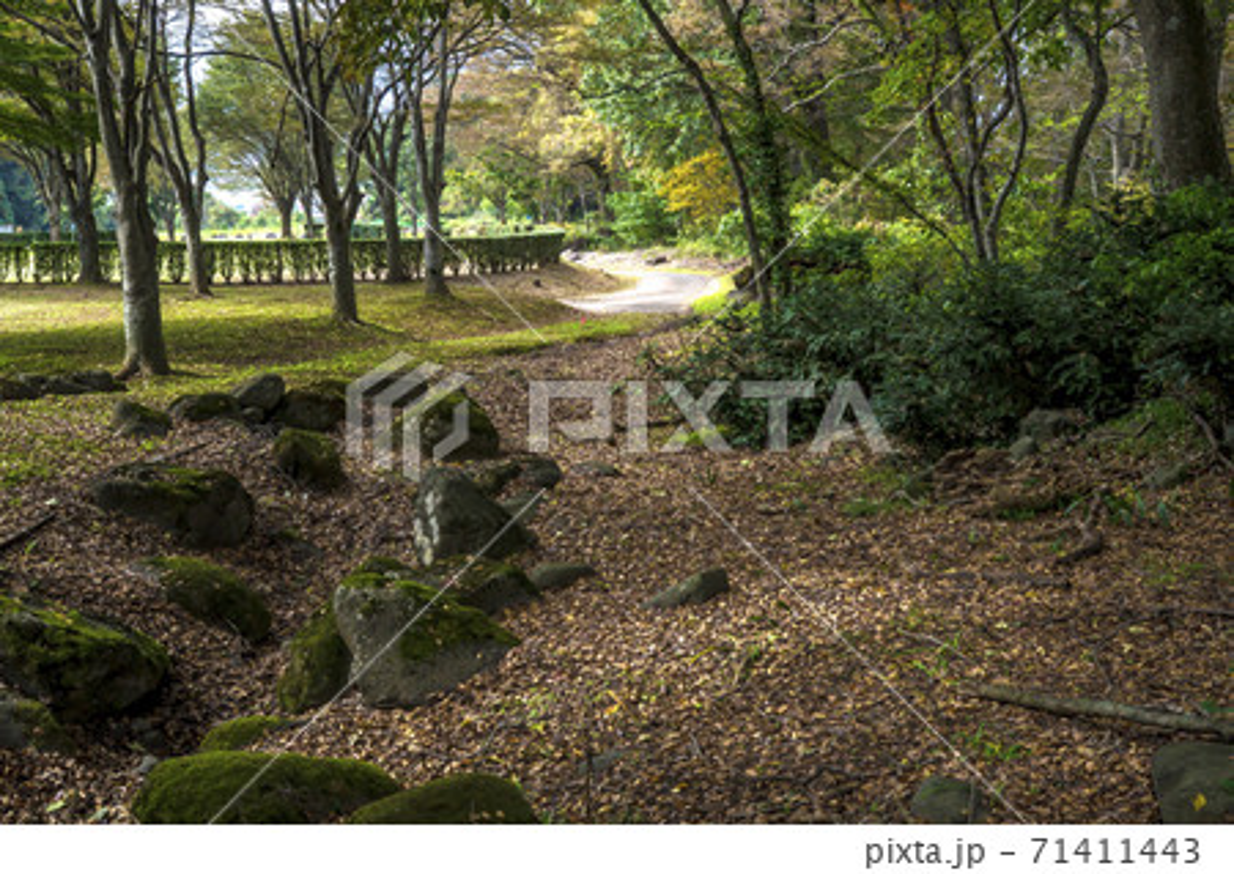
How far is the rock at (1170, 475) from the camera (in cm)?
569.1
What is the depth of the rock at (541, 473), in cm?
799.2
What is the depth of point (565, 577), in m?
5.953
